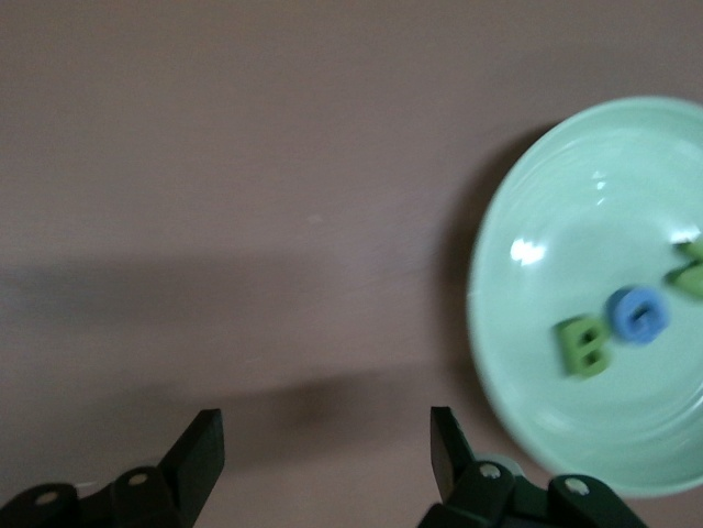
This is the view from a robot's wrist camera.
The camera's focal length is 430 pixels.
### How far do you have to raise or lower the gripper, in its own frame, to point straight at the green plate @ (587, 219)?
77 millimeters up.

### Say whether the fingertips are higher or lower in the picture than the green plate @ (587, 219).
Lower.

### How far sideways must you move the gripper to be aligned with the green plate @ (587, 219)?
138 millimeters right.

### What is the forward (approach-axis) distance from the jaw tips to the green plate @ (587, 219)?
73 millimeters.

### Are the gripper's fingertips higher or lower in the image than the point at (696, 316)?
Lower.

